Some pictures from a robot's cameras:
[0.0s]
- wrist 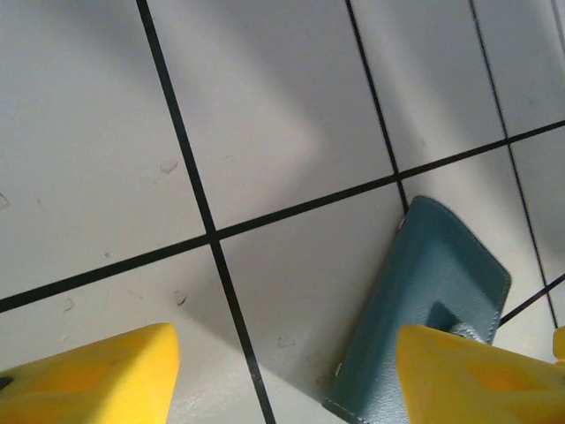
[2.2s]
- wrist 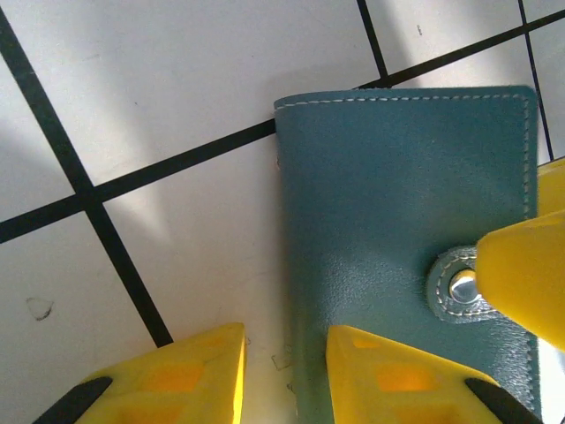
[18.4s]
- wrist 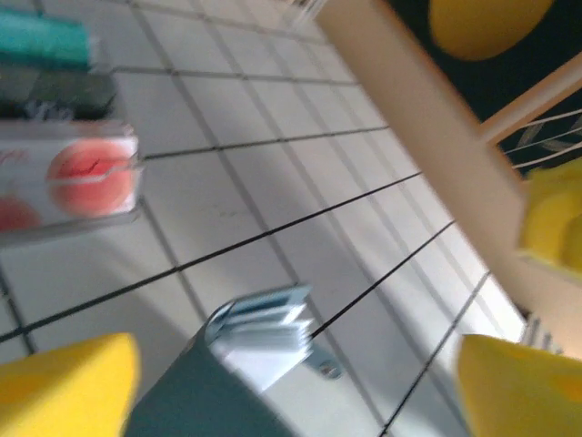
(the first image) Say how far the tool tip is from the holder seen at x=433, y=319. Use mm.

90 mm

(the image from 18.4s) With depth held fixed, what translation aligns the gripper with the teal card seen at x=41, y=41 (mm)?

156 mm to the left and 73 mm up

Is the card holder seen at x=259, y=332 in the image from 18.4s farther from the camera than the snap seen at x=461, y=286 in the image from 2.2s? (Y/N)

Y

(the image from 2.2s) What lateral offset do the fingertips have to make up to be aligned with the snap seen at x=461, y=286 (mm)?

49 mm to the right

